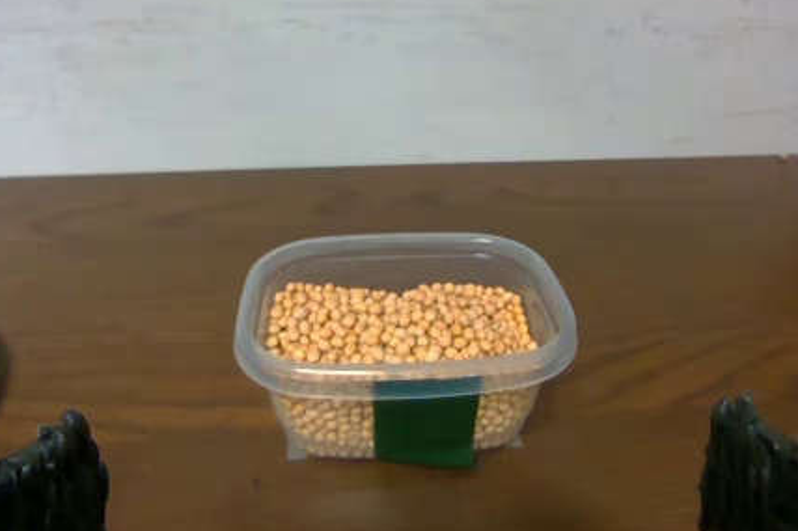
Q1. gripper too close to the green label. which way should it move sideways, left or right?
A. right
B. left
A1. B

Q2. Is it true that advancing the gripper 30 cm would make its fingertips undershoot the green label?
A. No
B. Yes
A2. A

